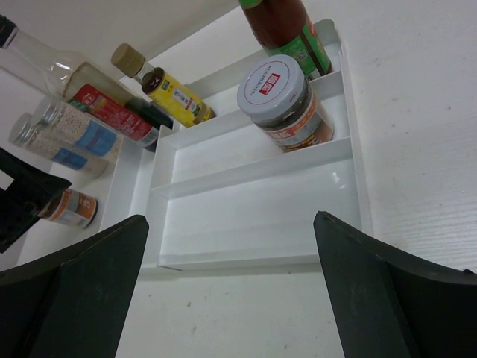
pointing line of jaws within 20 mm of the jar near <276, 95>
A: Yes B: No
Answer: B
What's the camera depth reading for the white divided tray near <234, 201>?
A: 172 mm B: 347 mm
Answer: B
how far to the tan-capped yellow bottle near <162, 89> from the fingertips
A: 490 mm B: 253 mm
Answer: B
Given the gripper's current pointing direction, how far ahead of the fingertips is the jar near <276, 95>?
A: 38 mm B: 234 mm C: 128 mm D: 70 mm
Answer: C
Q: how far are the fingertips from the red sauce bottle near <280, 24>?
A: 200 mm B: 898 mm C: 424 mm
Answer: A
